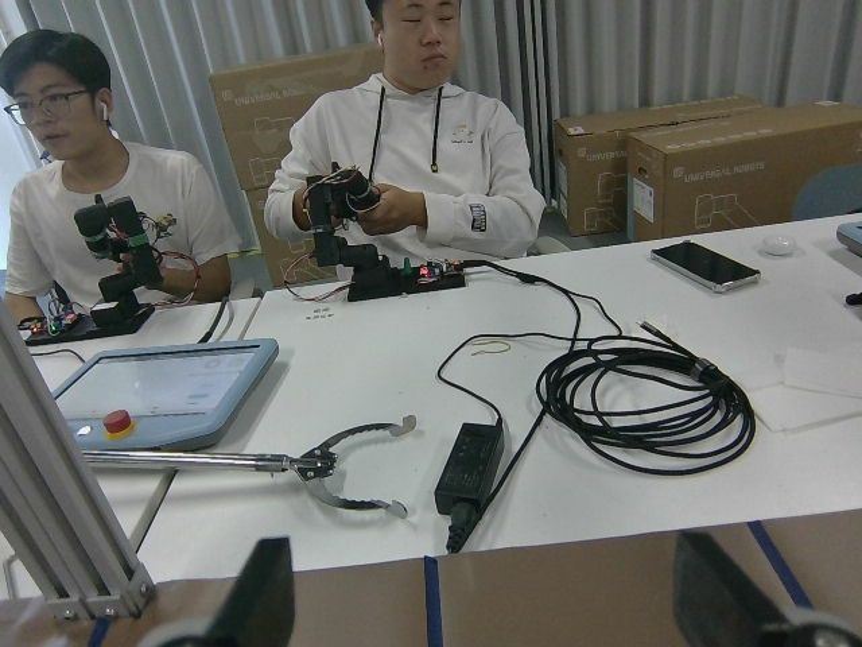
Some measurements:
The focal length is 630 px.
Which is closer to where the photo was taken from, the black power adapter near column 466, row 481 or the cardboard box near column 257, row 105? Comparing the black power adapter near column 466, row 481 with the cardboard box near column 257, row 105, the nearer to the camera is the black power adapter.
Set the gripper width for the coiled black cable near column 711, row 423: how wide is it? Width-wise, the coiled black cable near column 711, row 423 comes in at 229 millimetres.
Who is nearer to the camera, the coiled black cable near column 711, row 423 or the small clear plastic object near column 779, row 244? Depth-wise, of the coiled black cable near column 711, row 423 and the small clear plastic object near column 779, row 244, the nearer is the coiled black cable.
